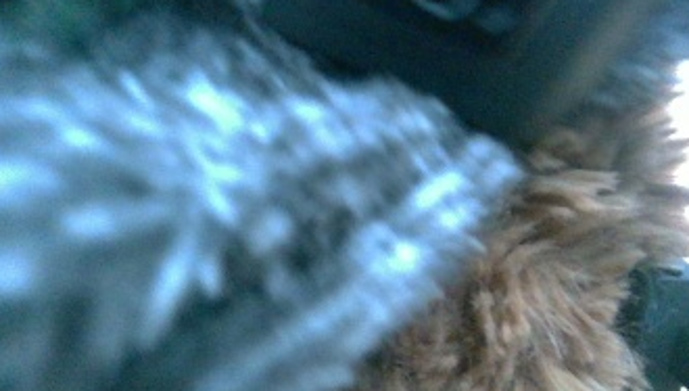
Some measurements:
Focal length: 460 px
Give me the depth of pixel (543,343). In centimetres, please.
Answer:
It's 7.2 centimetres away.
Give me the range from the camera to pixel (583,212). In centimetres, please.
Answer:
That's 7.2 centimetres.
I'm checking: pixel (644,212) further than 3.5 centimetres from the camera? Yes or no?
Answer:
yes
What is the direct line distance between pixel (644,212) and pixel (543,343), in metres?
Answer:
Looks like 0.029 metres.
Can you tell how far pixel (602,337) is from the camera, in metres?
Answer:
Around 0.073 metres.
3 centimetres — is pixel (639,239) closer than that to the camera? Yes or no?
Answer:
no
